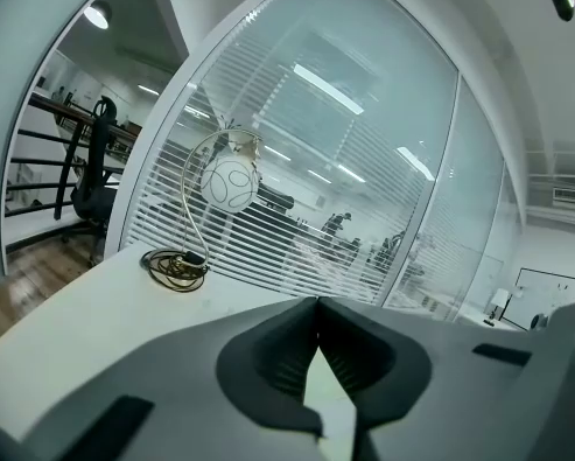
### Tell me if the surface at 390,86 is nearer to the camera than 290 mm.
no

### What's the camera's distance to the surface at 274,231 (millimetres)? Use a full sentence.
The depth of the surface at 274,231 is 568 mm.

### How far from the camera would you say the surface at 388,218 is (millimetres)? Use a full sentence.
From the viewpoint of this photo, the surface at 388,218 is 657 mm away.

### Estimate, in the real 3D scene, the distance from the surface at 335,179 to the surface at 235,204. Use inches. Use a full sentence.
The actual distance between the surface at 335,179 and the surface at 235,204 is close to 14.2 in.

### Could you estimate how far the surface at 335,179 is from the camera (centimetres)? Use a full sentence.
From the lens, the surface at 335,179 is about 57.0 cm away.

